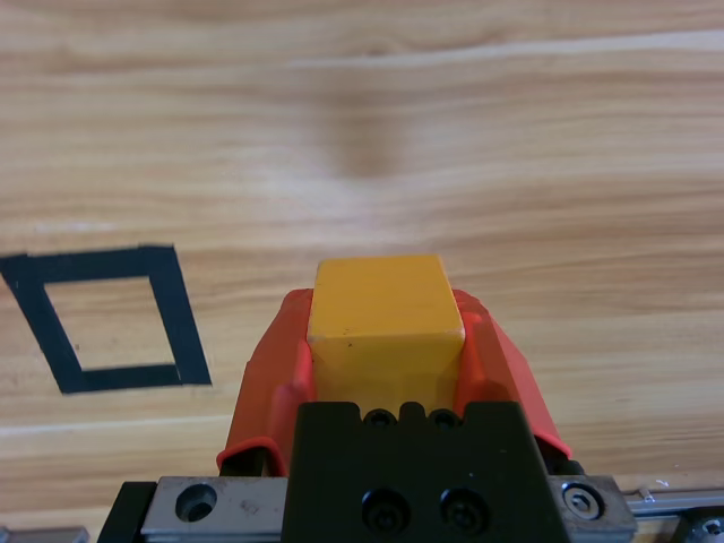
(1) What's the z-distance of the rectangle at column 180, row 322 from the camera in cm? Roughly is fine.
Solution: Looks like 27 centimeters.
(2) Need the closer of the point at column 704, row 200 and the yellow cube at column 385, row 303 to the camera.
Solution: It looks like the yellow cube at column 385, row 303 is nearer.
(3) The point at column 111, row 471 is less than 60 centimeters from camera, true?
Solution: yes
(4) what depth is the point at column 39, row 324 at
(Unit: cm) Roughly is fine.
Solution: The point at column 39, row 324 sits about 27 centimeters away.
